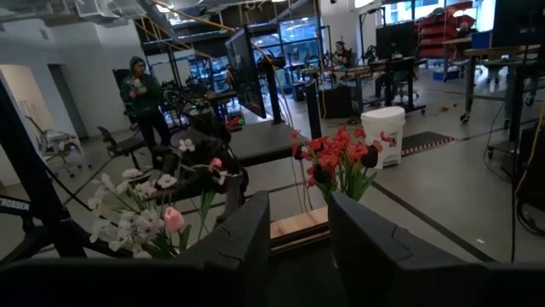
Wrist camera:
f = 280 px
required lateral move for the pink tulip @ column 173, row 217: left
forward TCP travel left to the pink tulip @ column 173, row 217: 310 millimetres
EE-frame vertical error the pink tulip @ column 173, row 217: down 211 millimetres
